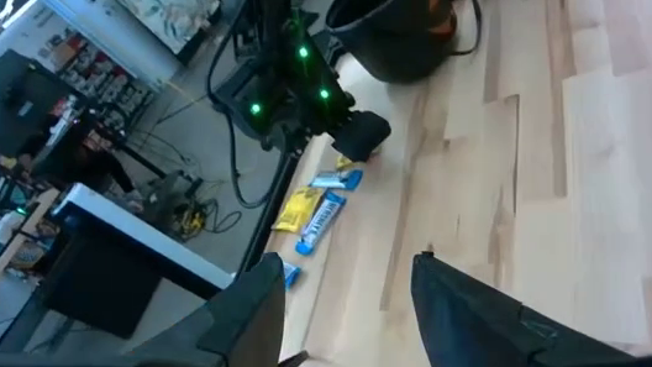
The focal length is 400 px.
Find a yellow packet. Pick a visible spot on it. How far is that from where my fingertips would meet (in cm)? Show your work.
Where the fingertips would meet: at (350, 271), depth ≈ 11.0 cm
Yellow packet: at (303, 202), depth ≈ 60.1 cm
Ahead = object depth − fingertip depth = 60.1 − 11.0 = 49.1 cm
Right of the fingertips ≈ -2.6 cm
Down from the fingertips ≈ -1.8 cm
Total distance = √(ahead² + right² + down²) = √(49.1² + (-2.6)² + (-1.8)²) = 49.2 cm
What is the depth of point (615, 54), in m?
0.41
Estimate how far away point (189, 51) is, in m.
5.75
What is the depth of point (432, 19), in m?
0.54
